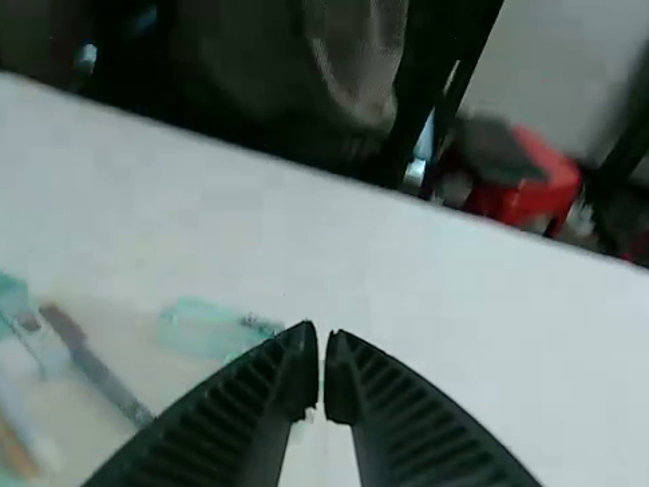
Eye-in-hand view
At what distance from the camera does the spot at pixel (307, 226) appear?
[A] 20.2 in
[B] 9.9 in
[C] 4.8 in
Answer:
[A]
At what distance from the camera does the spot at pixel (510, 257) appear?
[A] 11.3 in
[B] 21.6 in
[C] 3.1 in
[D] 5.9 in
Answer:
[B]
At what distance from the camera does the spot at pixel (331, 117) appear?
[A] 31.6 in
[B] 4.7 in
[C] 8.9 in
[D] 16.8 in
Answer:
[A]
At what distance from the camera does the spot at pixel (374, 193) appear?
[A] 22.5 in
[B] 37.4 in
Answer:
[A]
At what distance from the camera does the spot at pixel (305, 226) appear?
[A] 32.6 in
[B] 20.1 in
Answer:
[B]
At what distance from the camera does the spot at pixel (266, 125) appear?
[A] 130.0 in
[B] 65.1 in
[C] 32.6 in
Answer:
[C]
